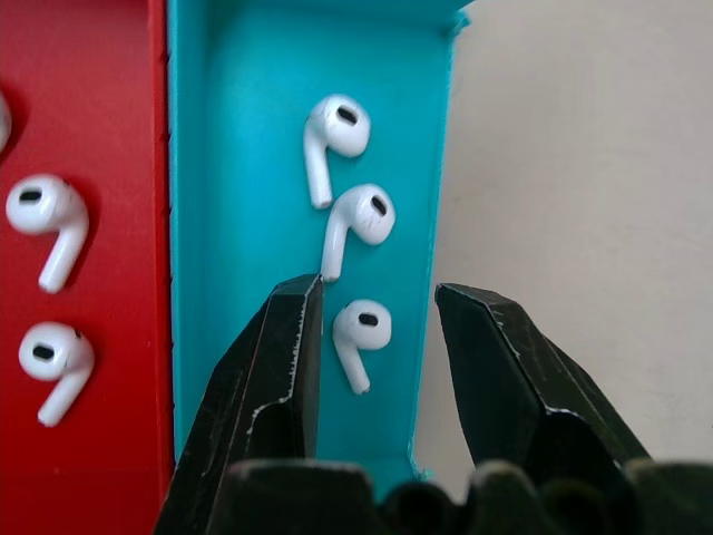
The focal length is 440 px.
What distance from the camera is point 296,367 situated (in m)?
0.064

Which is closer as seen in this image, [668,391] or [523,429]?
[523,429]

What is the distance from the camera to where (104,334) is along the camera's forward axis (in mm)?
131

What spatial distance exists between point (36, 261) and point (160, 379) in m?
0.055

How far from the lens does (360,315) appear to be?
0.133 metres

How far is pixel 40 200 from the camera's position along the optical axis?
115 mm

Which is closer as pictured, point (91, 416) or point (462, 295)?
point (462, 295)

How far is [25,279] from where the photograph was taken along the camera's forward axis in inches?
4.92

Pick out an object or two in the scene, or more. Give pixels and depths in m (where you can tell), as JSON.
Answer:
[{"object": "blue tray", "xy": [241, 134]}, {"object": "earbuds", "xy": [359, 333], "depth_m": 0.130}]

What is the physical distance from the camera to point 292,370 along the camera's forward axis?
63 millimetres

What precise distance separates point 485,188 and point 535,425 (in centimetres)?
8.8

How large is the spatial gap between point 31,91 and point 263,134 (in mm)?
63

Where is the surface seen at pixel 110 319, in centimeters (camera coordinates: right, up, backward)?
(-7.1, -1.6, -13.0)

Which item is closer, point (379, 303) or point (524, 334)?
point (524, 334)

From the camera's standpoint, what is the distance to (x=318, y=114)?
0.121 m

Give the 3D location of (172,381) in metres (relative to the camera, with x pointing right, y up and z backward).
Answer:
(-0.044, -0.029, -0.109)

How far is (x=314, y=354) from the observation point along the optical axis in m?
0.075
